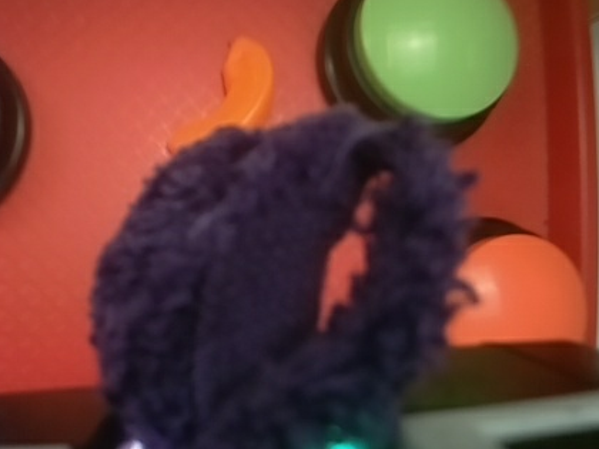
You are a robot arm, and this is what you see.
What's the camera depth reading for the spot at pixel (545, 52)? 0.247 m.
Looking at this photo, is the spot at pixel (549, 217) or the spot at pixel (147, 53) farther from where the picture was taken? The spot at pixel (549, 217).
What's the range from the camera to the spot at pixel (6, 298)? 0.183 m.
